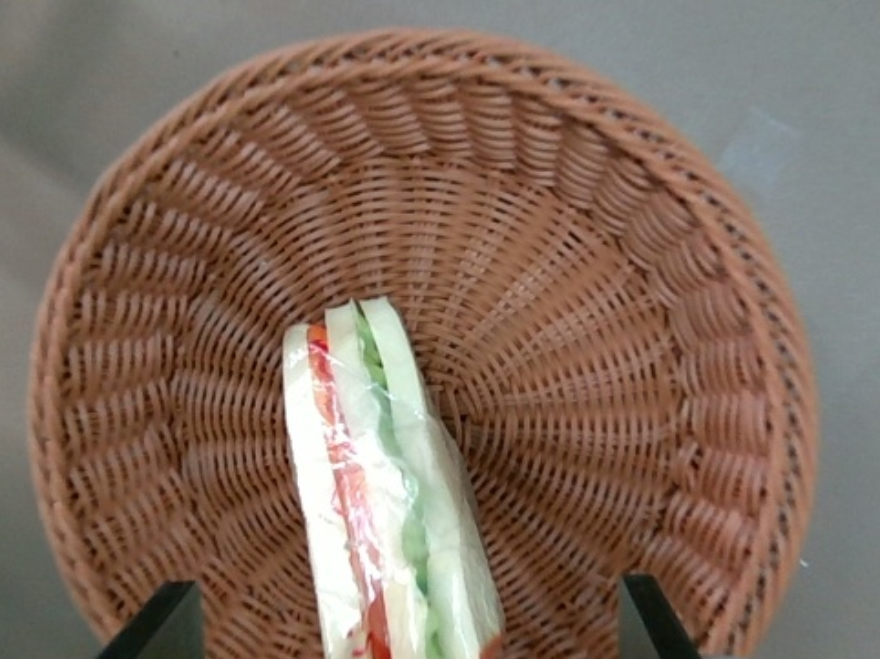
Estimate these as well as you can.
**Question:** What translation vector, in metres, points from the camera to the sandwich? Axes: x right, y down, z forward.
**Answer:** (-0.014, 0.081, 0.204)

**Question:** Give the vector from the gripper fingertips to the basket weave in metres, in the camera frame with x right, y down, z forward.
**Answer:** (0.065, -0.068, 0.127)

